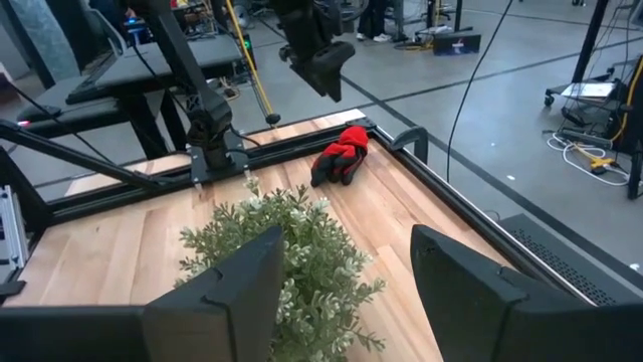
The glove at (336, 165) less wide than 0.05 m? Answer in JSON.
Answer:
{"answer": false}
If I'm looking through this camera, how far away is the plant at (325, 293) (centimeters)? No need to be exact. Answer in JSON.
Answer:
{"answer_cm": 26}
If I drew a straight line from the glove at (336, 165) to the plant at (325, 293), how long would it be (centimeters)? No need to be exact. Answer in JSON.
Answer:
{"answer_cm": 39}
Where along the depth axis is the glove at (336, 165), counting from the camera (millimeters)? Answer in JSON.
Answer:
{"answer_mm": 629}
